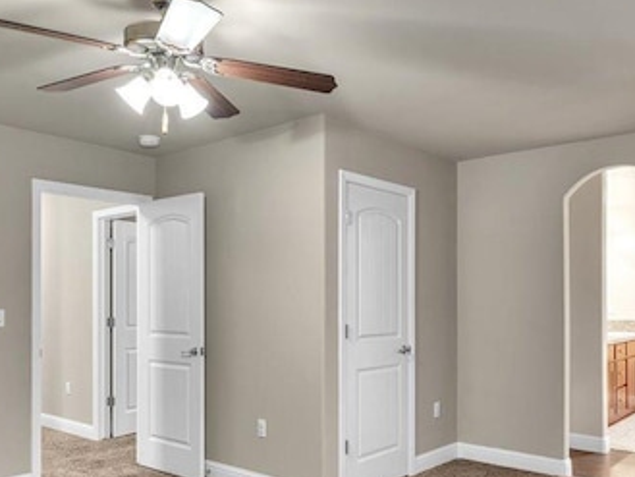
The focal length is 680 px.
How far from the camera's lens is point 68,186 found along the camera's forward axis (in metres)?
4.81

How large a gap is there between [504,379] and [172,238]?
2690 millimetres

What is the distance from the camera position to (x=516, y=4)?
2.51 m

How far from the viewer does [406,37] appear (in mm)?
2871

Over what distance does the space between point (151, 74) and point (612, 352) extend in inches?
202

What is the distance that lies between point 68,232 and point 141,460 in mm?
2520

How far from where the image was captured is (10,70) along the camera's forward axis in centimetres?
346

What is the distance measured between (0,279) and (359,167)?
241 centimetres

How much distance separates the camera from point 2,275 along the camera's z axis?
4.52 m

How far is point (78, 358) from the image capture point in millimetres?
6445

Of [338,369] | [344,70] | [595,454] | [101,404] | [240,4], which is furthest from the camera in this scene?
[101,404]

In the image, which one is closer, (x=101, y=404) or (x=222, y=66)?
(x=222, y=66)

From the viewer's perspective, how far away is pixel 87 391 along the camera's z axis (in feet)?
20.7

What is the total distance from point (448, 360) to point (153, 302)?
229 centimetres

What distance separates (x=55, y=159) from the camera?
4.79m

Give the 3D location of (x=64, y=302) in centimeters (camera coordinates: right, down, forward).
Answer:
(-238, 61, 664)

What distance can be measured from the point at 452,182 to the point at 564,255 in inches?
42.6

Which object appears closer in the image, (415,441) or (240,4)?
(240,4)

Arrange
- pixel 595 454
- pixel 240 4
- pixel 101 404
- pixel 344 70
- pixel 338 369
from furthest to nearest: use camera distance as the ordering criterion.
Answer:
pixel 101 404
pixel 595 454
pixel 338 369
pixel 344 70
pixel 240 4

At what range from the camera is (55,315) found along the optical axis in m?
6.75

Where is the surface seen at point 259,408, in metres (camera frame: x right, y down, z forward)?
(-0.37, 1.12, 4.46)

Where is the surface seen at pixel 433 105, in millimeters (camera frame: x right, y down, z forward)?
(667, -757, 3853)
